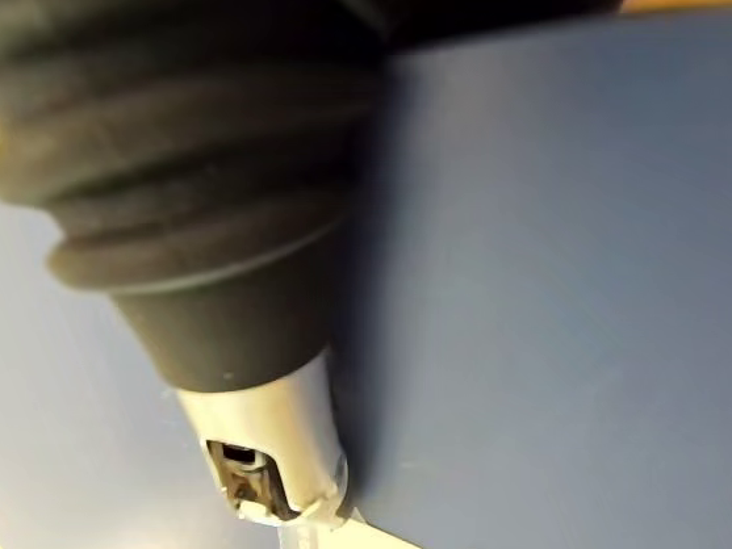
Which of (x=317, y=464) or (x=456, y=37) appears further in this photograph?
(x=317, y=464)

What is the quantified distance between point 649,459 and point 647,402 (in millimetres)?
14

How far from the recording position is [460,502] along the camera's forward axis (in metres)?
0.10

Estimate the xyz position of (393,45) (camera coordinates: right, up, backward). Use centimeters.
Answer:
(0.5, 4.3, -7.7)

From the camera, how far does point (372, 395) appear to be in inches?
4.19

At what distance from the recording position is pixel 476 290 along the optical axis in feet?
0.28

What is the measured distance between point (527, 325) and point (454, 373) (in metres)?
0.02

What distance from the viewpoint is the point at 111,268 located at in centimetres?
7.3

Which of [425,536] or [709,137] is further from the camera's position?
[425,536]

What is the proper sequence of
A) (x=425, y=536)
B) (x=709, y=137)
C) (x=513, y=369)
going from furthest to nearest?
1. (x=425, y=536)
2. (x=513, y=369)
3. (x=709, y=137)

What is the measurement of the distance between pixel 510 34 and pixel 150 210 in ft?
0.22

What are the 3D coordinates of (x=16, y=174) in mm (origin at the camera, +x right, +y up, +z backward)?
(-61, 18, -69)

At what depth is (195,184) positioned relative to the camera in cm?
6.8

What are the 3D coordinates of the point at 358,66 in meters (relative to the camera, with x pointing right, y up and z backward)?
(-0.001, 0.038, -0.075)

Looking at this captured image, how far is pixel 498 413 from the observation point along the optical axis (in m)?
0.09

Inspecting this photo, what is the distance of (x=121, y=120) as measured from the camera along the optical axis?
62 millimetres

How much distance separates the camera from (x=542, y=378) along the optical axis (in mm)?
82

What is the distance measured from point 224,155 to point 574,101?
5.9cm

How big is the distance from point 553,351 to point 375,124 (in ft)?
0.19

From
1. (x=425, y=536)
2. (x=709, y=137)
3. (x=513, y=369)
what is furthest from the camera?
(x=425, y=536)

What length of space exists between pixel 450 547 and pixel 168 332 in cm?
9.7

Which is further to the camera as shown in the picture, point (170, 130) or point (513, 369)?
point (513, 369)

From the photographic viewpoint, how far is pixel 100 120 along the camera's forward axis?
0.06 metres
